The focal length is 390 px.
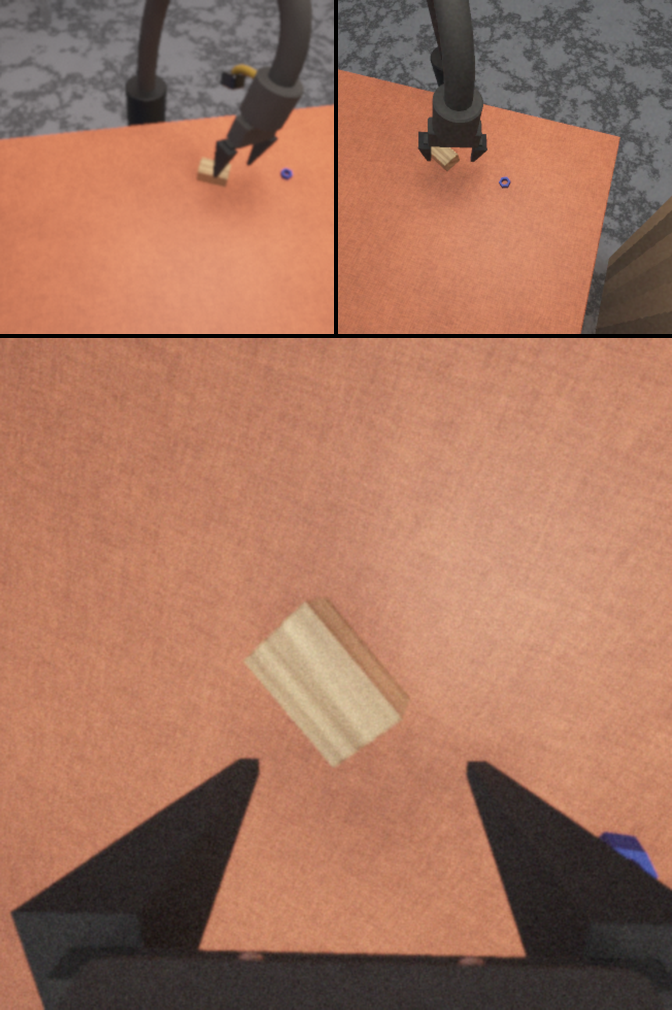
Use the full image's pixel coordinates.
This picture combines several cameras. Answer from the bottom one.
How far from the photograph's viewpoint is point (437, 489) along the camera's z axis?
0.140 m

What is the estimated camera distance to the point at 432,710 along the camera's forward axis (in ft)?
0.528

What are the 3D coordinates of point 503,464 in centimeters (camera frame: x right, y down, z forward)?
(5.8, -7.2, 13.2)

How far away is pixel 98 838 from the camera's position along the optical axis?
0.242m

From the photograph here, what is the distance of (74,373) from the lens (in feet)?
0.558

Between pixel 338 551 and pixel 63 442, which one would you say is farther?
pixel 63 442

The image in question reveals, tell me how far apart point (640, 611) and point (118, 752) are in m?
0.249

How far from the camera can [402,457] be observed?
0.462 ft

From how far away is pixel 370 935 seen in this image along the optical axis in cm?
20.1

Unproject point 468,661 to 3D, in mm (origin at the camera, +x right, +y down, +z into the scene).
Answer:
(53, -5, 152)

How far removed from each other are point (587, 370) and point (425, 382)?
5.1 centimetres

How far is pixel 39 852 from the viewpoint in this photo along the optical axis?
0.261 meters

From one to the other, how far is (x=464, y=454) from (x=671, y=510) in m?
0.069

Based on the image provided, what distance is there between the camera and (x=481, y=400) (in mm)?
129

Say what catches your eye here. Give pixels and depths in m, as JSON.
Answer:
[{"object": "block", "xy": [327, 680], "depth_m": 0.142}]

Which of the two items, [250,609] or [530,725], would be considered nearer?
[530,725]

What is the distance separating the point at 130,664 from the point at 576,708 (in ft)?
0.666
